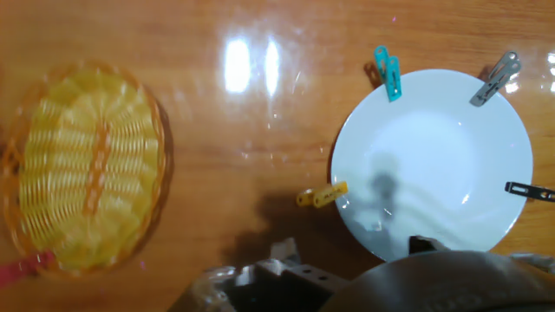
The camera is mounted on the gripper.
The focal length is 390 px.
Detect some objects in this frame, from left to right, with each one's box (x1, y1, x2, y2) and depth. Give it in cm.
red clothespin: [0, 251, 55, 289]; 36.5 cm
yellow wicker basket: [2, 62, 166, 277]; 40.6 cm
yellow clothespin: [297, 182, 348, 208]; 36.5 cm
white plate: [331, 69, 532, 261]; 42.3 cm
teal clothespin: [375, 46, 402, 101]; 35.4 cm
gray clothespin: [470, 51, 521, 107]; 36.2 cm
black clothespin: [505, 182, 555, 202]; 39.3 cm

